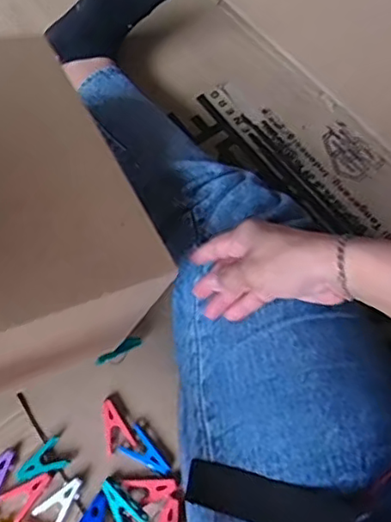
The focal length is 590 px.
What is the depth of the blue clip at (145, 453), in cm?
60.7
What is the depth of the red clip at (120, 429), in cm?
62.2
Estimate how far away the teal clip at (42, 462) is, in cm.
60.6
